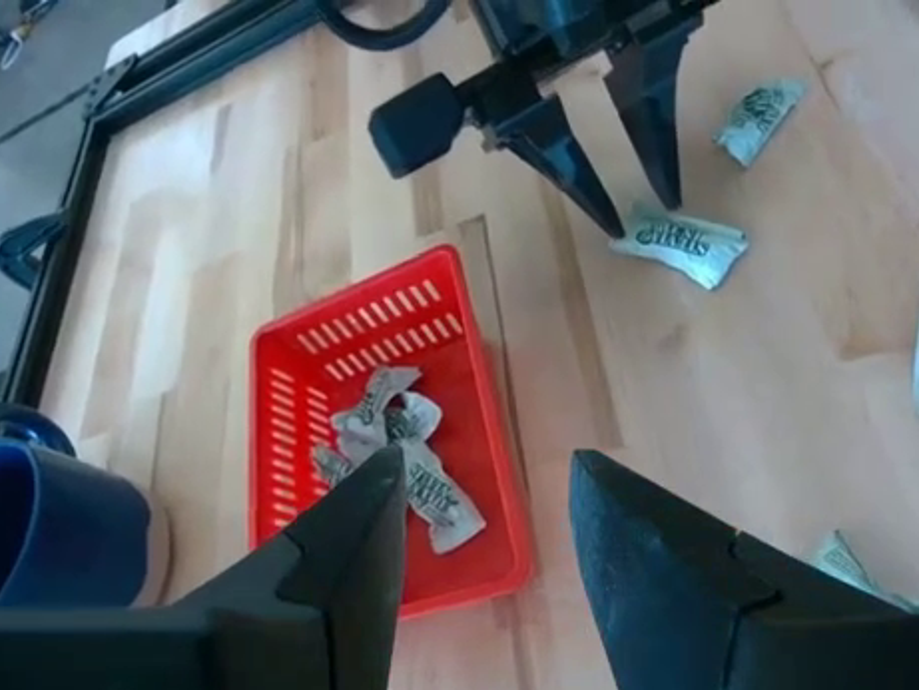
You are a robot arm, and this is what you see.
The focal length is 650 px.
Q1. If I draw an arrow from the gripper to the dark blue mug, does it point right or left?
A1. Left.

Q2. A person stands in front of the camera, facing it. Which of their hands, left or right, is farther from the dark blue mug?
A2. Left.

